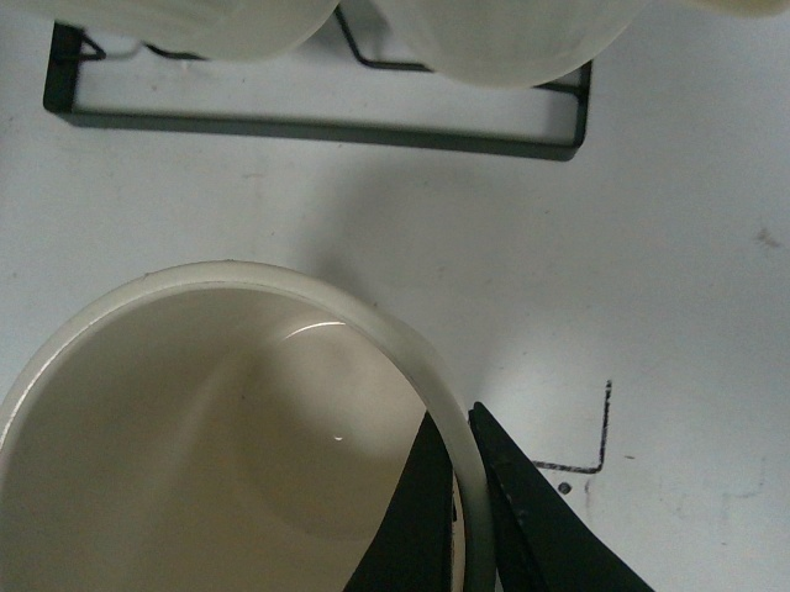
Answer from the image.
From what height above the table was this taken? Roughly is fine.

197 millimetres

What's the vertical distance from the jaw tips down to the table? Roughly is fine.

95 millimetres

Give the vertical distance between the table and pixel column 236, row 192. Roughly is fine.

0 millimetres

